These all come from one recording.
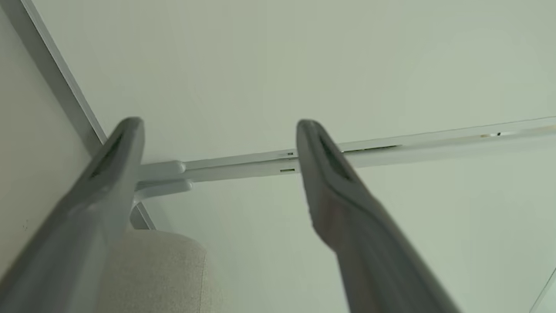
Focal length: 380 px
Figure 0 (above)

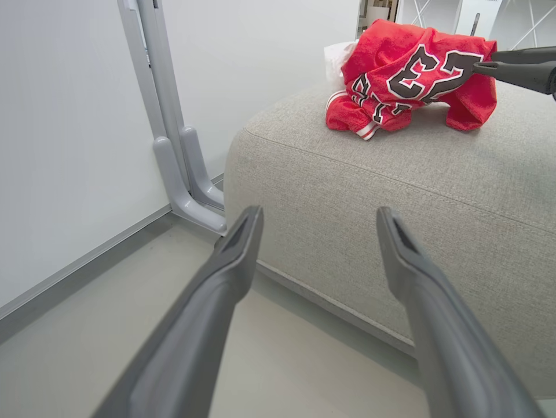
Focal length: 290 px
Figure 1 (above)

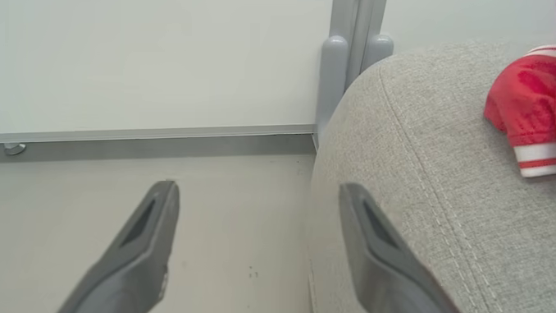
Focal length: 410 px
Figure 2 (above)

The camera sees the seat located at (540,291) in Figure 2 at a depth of 16.3 centimetres.
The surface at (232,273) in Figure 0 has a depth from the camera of 121.4 centimetres.
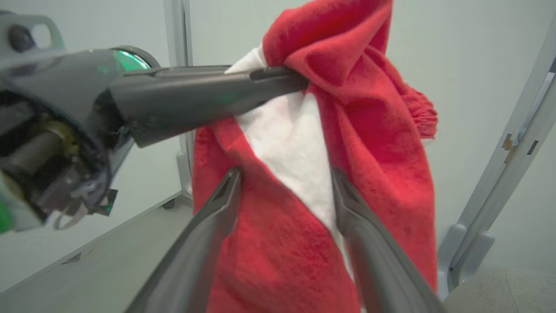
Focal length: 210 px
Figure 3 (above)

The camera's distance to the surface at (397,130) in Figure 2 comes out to 26.7 centimetres.
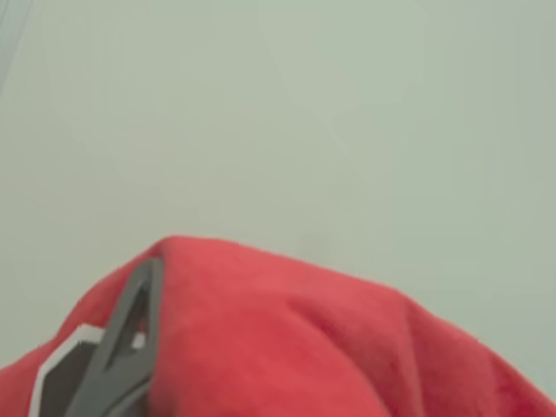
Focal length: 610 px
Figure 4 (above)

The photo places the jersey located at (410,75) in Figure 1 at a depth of 29.9 centimetres.
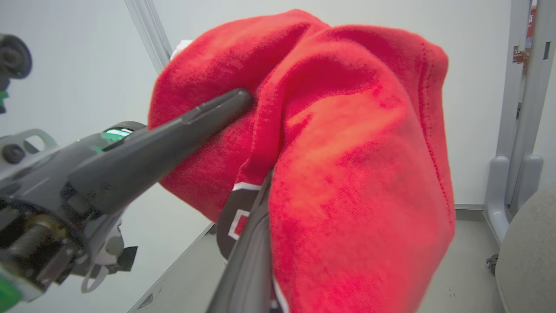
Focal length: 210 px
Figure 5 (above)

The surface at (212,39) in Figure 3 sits 69.1 centimetres from the camera.
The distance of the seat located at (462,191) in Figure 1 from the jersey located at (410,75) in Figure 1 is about 14.1 centimetres.
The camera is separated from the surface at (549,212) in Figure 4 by 86.5 centimetres.
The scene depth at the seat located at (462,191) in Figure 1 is 26.8 centimetres.
